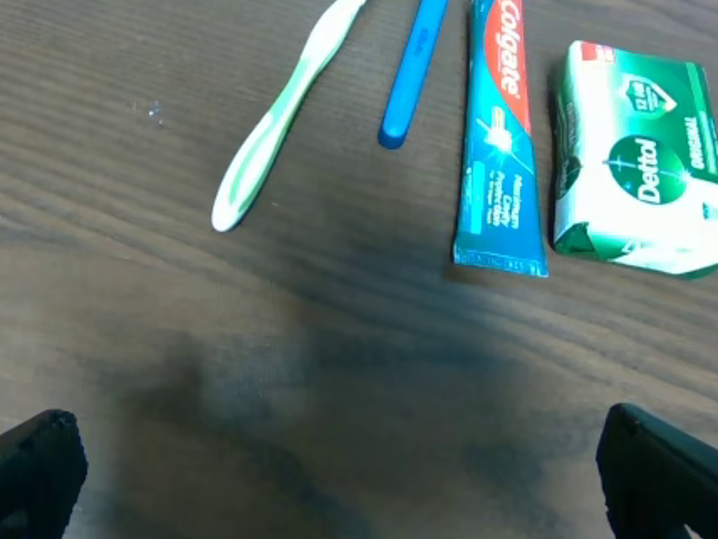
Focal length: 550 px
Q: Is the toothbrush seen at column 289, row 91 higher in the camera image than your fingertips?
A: Yep
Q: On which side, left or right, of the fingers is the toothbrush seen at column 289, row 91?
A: Left
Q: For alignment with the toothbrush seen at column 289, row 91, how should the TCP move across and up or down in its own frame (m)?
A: 0.01m left, 0.03m up
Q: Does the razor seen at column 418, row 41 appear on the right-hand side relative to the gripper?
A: Yep
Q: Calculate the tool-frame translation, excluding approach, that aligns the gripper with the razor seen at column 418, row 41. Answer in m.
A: 0.04m right, 0.05m up
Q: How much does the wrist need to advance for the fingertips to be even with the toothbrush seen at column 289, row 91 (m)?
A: 0.14m
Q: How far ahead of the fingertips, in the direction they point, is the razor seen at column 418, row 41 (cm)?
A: 17cm
